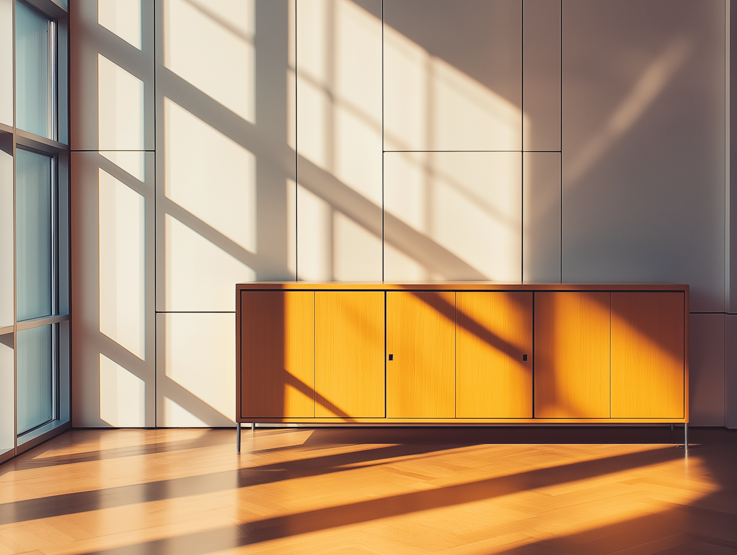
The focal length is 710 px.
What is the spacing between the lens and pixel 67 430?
5.39 m

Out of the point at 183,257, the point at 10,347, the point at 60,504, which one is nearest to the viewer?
the point at 60,504

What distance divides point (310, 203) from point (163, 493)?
2.35 metres

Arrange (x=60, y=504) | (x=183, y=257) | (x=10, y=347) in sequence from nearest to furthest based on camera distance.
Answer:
(x=60, y=504) < (x=10, y=347) < (x=183, y=257)

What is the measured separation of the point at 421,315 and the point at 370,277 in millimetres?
721

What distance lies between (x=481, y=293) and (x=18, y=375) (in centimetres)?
316

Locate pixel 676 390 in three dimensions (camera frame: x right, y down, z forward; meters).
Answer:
(2.04, 0.74, 4.69)

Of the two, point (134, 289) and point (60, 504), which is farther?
point (134, 289)

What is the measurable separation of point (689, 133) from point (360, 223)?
255cm

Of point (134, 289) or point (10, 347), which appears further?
point (134, 289)

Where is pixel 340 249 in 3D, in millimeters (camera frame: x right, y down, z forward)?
(-206, -212, 5321)

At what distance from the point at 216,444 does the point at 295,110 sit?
247 cm

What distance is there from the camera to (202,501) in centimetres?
371

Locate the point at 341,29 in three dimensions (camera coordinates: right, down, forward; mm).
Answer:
(-198, -1856, 5289)

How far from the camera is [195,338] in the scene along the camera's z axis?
17.6 feet

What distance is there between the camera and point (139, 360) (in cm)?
542

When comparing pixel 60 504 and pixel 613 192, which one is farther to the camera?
pixel 613 192

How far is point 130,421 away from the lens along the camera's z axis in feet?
17.8

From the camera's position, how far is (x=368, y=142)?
5311 mm

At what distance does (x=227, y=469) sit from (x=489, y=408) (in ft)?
5.63

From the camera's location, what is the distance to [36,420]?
5.15 m

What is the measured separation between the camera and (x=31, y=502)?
147 inches

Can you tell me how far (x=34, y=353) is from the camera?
16.7 ft
